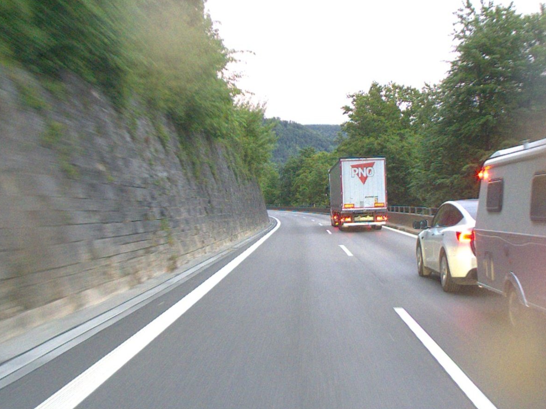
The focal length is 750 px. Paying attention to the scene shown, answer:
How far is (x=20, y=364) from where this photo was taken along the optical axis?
25.1ft

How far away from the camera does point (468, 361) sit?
7.38 metres

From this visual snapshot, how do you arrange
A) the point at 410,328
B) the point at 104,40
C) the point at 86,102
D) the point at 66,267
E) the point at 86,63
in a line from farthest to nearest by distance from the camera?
the point at 86,63, the point at 86,102, the point at 104,40, the point at 66,267, the point at 410,328

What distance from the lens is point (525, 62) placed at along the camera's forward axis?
61.4 meters

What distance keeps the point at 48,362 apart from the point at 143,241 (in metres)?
8.63

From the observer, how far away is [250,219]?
153 ft

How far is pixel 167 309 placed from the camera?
1155cm

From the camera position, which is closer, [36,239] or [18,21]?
[36,239]

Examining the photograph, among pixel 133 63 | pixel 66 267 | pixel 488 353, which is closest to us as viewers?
pixel 488 353

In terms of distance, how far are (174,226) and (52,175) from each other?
28.9ft

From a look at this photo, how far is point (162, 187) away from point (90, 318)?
9792 mm

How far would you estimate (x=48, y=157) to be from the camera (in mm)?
11771

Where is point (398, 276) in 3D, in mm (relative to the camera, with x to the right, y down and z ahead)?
(2753, 1501, 16275)

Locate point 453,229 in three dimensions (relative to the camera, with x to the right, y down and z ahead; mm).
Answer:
(3219, 423, 13209)

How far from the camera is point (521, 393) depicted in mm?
6070

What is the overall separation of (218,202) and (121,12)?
1731 cm

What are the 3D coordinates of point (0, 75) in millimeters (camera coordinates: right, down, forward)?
(-3701, -1679, 10533)

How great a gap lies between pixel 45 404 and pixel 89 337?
10.1ft

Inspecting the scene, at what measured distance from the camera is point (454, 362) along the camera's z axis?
728 centimetres

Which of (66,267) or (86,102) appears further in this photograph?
(86,102)

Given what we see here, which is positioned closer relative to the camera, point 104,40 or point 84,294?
point 84,294

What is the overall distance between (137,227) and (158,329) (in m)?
6.78

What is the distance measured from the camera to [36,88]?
12.2 m
